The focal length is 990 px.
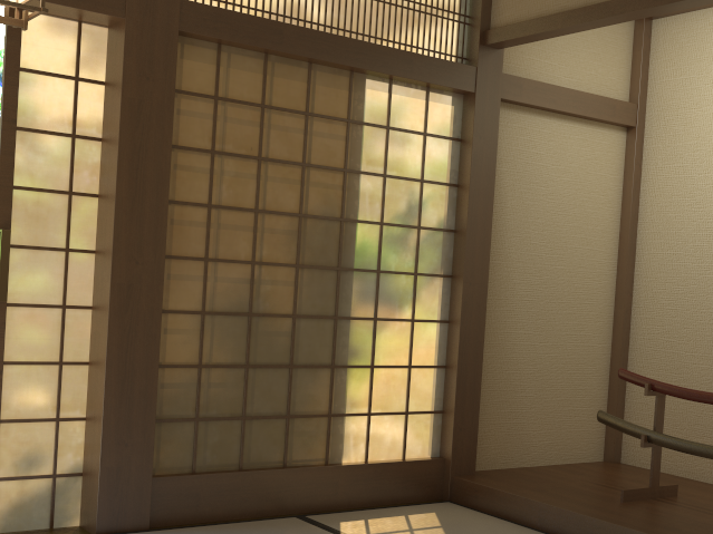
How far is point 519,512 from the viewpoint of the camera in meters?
5.02

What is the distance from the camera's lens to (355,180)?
508 centimetres

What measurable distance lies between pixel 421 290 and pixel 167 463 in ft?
5.56

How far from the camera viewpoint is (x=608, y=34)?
6.19 metres

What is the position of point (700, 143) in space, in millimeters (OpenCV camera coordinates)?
(2013, -724, 5988)

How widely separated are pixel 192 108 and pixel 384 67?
108 cm

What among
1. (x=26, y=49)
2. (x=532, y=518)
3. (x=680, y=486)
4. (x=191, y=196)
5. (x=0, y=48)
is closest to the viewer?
(x=26, y=49)

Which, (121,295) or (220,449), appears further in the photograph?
(220,449)

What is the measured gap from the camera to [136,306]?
4.27 metres

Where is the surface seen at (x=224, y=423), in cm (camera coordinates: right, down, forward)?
(-63, 74, 465)

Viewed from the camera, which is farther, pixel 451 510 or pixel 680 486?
pixel 680 486

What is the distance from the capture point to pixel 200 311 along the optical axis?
4551mm

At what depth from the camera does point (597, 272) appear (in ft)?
20.3

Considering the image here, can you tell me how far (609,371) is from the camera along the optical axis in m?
6.29

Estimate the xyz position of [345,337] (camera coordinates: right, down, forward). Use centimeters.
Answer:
(-6, 36, 507)

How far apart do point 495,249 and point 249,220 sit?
162 centimetres

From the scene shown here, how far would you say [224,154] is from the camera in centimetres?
461

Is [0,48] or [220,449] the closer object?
[220,449]

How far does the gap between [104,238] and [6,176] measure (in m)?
0.48

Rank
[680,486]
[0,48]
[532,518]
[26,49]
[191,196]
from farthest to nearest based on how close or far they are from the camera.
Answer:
[0,48]
[680,486]
[532,518]
[191,196]
[26,49]

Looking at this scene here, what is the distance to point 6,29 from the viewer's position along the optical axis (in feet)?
13.4

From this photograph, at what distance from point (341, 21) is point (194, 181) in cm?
117

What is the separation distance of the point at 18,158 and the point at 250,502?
75.7 inches
